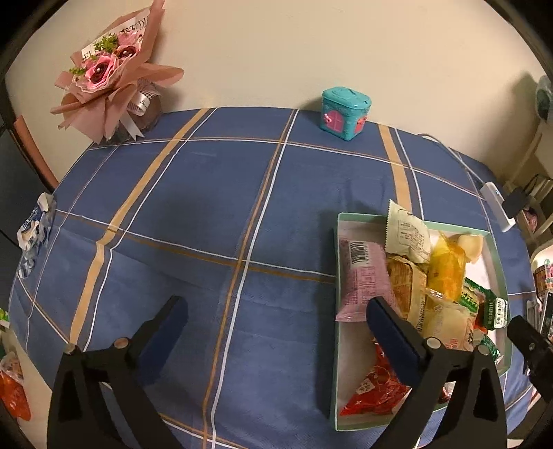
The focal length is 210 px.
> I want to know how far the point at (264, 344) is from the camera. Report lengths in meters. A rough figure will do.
0.19
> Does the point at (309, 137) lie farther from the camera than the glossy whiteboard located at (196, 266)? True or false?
no glossy whiteboard visible
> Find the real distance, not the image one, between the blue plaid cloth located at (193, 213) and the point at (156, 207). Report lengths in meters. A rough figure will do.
0.07
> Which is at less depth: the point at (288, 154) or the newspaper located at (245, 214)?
no newspaper visible
